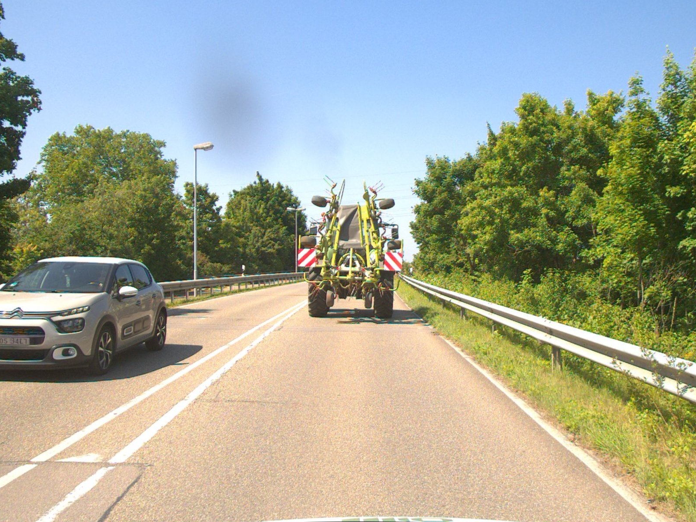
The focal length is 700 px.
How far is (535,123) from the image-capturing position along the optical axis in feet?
87.4

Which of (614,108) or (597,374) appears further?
(614,108)

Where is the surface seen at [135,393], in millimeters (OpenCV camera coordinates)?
(-2380, 1418, 7942)

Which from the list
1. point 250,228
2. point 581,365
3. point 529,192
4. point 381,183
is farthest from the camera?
point 250,228

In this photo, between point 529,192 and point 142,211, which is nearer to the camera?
point 529,192

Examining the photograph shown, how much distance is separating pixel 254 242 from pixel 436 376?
63.0 meters

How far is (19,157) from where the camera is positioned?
750 inches

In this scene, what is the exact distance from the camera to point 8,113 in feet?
60.9

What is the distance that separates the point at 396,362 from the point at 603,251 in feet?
49.6

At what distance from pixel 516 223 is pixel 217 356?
1976cm

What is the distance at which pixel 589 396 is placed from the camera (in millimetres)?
7482

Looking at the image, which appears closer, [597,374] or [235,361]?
[597,374]

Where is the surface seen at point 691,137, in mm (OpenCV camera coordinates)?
(8959, -3079, 18163)

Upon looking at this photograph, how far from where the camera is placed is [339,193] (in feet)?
56.7

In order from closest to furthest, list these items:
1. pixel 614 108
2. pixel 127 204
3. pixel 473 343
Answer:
pixel 473 343 < pixel 614 108 < pixel 127 204

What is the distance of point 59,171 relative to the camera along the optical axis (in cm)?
7529

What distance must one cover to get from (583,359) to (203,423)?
5.34 metres

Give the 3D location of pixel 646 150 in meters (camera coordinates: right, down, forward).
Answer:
(8.23, -2.92, 19.23)

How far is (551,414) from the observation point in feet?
22.7

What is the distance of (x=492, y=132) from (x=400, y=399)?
2819cm

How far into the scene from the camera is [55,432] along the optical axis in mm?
6145

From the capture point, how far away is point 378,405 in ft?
24.1

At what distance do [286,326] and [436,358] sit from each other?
5.52 m
